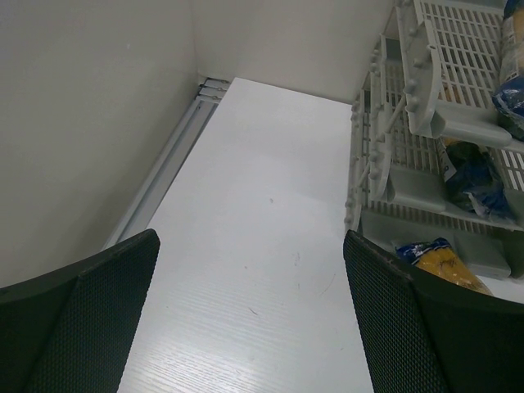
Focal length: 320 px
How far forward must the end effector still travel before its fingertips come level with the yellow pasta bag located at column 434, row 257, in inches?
~4.7 in
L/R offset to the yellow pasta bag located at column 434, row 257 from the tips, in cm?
22.2 cm to the right
